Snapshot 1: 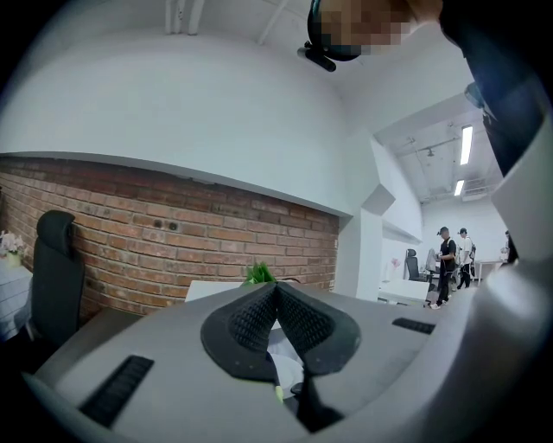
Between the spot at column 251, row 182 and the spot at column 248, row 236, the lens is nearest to the spot at column 251, row 182.
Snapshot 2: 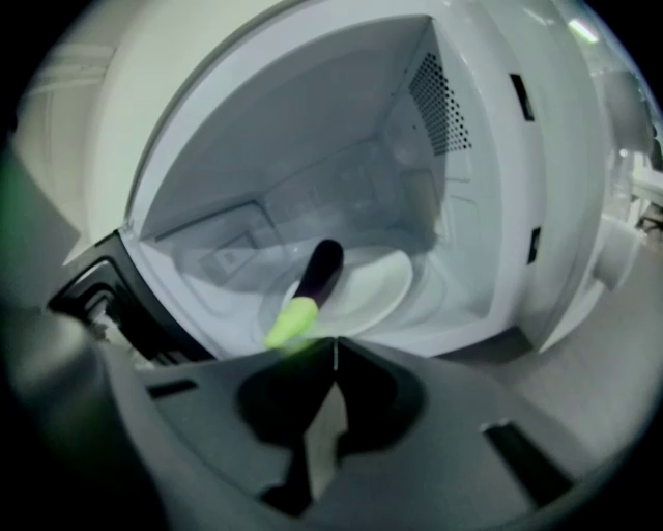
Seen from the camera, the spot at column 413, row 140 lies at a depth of 10.8cm.
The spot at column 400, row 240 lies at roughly 22.7cm from the camera.
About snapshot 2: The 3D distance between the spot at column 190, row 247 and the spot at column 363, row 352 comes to 23.6cm.
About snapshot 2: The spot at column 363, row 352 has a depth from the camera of 7.7cm.
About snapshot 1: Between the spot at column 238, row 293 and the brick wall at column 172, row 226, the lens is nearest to the spot at column 238, row 293.
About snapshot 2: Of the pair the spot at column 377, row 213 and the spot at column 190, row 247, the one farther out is the spot at column 377, row 213.
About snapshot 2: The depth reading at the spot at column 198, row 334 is 14.3cm.
